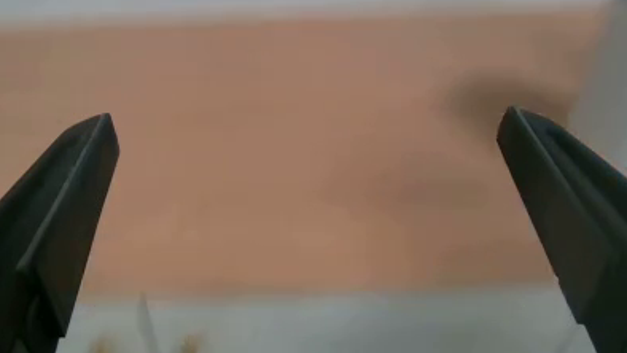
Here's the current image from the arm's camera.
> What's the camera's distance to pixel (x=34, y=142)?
54.4 cm
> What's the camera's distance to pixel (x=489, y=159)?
54.0 cm
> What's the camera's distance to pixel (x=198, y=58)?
71.4 cm
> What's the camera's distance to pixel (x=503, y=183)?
50.9 cm
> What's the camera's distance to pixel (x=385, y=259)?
43.2 cm
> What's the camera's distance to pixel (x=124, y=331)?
43.7 cm
